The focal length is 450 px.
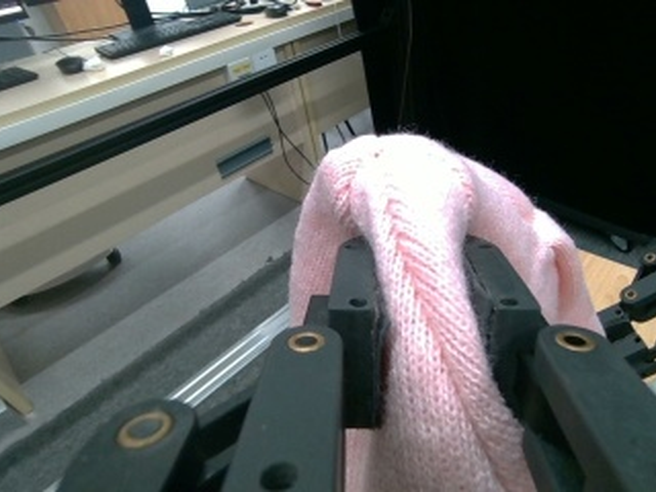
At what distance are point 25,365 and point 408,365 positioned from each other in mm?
1694

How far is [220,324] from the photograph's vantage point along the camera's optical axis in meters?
1.430

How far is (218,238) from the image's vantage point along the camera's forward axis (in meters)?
1.798

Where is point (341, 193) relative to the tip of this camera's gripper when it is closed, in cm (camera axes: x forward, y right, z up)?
(0.4, -1.7, 2.1)

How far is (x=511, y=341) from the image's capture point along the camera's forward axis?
0.077 metres

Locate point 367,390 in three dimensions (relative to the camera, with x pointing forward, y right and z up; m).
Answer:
(0.079, 0.007, -0.026)

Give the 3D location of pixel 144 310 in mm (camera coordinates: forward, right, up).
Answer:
(1547, -607, -216)

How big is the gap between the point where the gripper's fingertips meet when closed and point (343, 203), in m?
0.025

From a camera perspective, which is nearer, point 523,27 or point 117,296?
point 523,27

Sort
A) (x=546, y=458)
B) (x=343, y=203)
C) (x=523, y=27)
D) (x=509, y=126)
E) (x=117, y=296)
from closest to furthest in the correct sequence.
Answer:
(x=546, y=458), (x=343, y=203), (x=523, y=27), (x=509, y=126), (x=117, y=296)

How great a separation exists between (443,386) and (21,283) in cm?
136.7

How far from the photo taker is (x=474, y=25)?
128.1cm

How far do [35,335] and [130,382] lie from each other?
467 millimetres

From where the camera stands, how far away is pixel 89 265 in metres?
1.726

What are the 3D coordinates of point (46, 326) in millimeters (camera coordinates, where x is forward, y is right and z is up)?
(1572, -935, -270)

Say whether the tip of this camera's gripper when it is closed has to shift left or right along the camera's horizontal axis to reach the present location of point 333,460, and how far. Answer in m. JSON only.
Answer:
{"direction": "left", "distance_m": 0.020}

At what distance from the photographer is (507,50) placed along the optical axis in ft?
4.112

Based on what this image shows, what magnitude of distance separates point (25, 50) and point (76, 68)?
726mm

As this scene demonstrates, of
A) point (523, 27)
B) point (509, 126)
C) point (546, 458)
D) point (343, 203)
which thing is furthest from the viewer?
point (509, 126)

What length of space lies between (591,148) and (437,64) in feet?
1.820

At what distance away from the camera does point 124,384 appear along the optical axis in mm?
1318

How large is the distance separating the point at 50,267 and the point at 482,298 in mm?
1363

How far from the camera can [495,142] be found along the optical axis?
148.5cm

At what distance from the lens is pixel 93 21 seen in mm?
1741

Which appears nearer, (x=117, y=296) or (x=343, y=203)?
(x=343, y=203)

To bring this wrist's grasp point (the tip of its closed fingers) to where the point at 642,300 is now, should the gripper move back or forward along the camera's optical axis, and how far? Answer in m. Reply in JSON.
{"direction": "forward", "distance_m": 0.089}

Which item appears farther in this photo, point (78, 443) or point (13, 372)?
point (13, 372)
